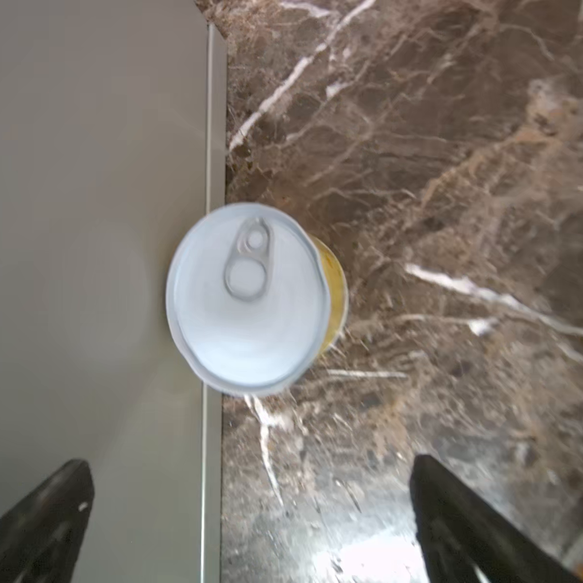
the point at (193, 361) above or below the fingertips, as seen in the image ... above
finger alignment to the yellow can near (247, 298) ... 0.0 cm left, then 2.0 cm up
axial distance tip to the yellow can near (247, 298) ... 6.5 cm
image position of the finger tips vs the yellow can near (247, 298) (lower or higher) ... lower
